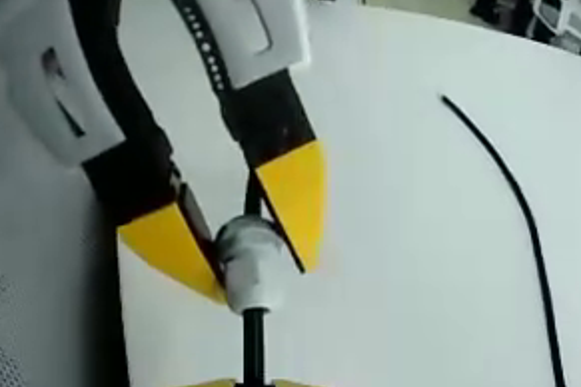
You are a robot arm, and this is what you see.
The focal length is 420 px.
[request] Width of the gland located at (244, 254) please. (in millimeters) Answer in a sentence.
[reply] The estimated width of the gland located at (244, 254) is 22 millimeters.
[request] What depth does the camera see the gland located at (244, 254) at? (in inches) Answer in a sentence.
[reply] In camera coordinates, the gland located at (244, 254) has a depth of 5.0 inches.
